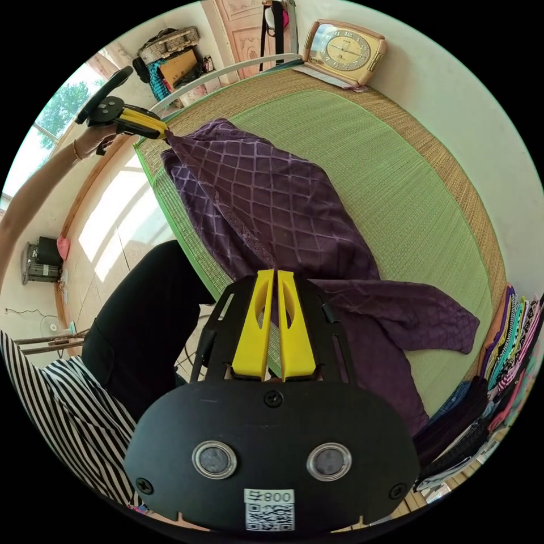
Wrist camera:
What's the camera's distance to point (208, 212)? Point (208, 212) sits 24.7 centimeters from the camera.
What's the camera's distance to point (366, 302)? The camera sees point (366, 302) at a depth of 21.2 centimeters.
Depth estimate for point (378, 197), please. Point (378, 197) appears at a camera distance of 24.0 centimeters.
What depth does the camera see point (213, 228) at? Seen from the camera, point (213, 228) lies at a depth of 24.5 centimeters.
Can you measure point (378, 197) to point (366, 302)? Straight-line distance, point (378, 197) to point (366, 302): 19.8 centimeters.
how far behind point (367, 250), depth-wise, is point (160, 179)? The difference in camera distance, point (160, 179) minus point (367, 250), is 5.0 centimeters.
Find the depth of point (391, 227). From the lens, point (391, 227) is about 23.6 centimeters away.
